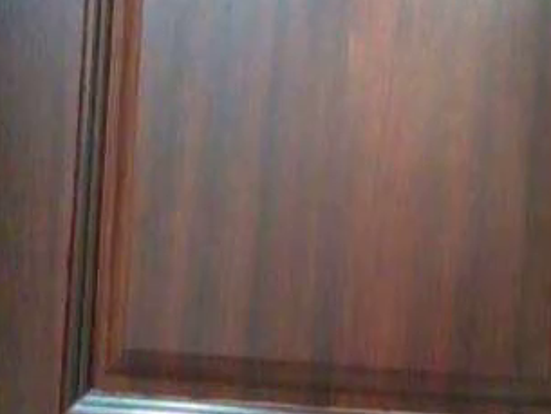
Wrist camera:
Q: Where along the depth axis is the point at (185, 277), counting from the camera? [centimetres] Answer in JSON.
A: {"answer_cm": 49.8}
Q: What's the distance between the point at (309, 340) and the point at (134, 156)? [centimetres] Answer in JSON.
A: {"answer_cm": 18.4}
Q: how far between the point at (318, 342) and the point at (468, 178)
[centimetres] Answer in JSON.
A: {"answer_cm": 16.3}
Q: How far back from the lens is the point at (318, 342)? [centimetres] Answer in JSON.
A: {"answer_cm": 47.9}
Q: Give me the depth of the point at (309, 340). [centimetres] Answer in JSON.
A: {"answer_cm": 48.0}
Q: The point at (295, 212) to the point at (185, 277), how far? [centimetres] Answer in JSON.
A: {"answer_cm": 9.9}
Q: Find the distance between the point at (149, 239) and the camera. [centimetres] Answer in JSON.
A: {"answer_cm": 50.5}
